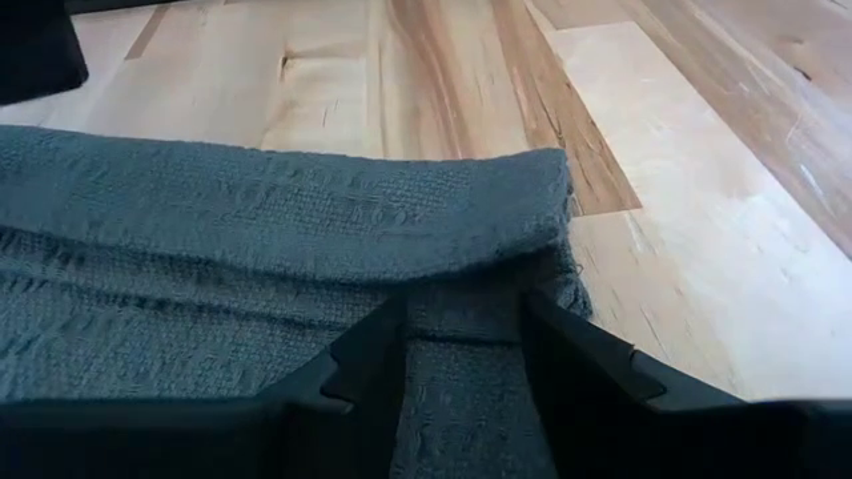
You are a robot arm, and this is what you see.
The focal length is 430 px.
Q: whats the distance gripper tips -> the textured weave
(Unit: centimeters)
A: The textured weave is 8.6 centimetres away.
